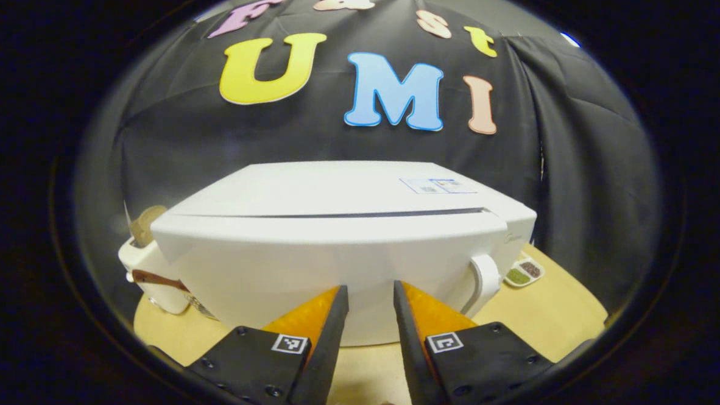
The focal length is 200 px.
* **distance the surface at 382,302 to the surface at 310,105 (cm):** 59.3
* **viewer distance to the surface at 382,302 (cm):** 15.5
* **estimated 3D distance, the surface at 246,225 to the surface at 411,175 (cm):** 23.4
